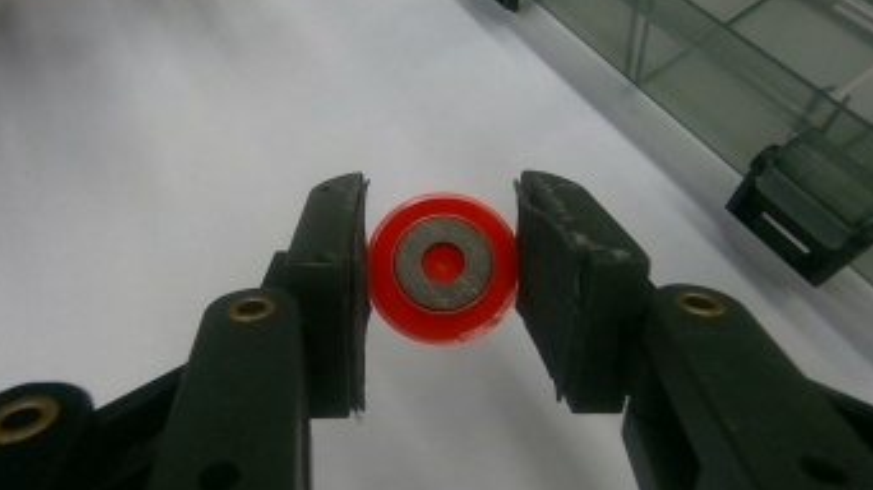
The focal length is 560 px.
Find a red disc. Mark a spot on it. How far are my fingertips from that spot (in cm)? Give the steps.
Where the fingertips would meet: at (446, 264), depth ≈ 11.2 cm
Red disc: at (450, 325), depth ≈ 9.0 cm
Ahead = object depth - fingertip depth = 9.0 - 11.2 = -2.2 cm
Right of the fingertips ≈ -0.1 cm
Down from the fingertips ≈ 0.9 cm
Straight-line distance = sqrt(ahead^2 + right^2 + down^2) = sqrt((-2.2)^2 + (-0.1)^2 + 0.9^2) = 2.4 cm
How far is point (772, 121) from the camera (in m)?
0.116
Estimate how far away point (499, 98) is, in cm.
17.3
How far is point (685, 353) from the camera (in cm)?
6.2
